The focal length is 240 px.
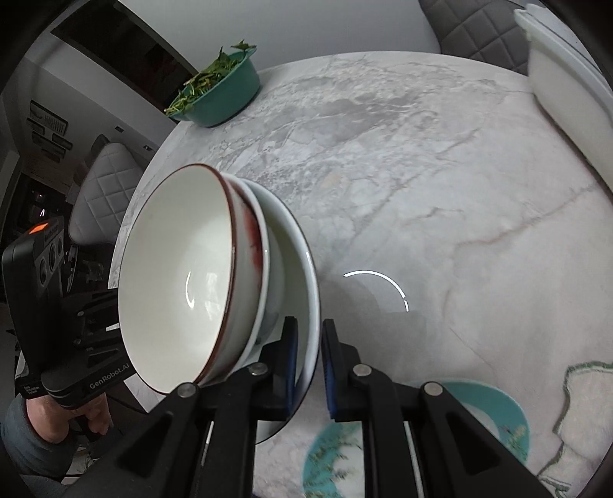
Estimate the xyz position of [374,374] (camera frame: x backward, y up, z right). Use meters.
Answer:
(-0.073, -0.039, 0.024)

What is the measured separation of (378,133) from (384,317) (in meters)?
0.215

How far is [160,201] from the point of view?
0.127 m

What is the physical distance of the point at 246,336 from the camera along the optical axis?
9.3 centimetres

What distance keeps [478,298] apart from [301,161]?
25.4 centimetres

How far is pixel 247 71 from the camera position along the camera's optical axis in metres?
0.324

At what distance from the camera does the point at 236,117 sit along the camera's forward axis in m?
0.379

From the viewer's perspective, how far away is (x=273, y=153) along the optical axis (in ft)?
1.004

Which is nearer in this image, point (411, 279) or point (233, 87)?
point (411, 279)

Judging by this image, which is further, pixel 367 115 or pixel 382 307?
pixel 367 115

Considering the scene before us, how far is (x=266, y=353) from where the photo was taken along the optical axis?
3.49 inches

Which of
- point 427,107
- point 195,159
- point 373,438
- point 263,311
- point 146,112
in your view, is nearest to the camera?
point 373,438

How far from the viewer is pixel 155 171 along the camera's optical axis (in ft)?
1.520

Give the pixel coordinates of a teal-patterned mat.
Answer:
(503,412)

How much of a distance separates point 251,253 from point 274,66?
0.552 m

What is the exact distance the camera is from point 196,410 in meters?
0.059

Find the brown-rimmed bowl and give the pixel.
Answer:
[180,276]

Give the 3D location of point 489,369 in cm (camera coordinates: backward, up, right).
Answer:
(-14.7, -9.7, 16.6)

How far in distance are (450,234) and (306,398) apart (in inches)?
8.35
